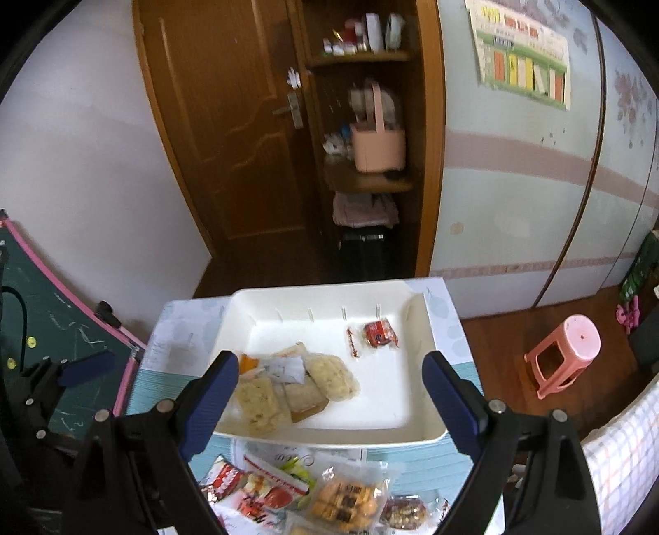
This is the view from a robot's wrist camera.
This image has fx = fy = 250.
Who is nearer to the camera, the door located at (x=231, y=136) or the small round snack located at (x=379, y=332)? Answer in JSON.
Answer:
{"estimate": "small round snack"}
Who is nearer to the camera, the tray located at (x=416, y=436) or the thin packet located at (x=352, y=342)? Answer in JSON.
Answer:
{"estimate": "tray"}
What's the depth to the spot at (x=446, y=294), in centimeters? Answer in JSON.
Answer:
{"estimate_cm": 46.0}
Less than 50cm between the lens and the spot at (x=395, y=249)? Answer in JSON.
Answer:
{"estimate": false}
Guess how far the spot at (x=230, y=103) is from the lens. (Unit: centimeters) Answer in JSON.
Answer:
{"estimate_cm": 96.3}
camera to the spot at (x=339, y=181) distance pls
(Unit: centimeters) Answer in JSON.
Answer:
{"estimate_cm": 79.5}
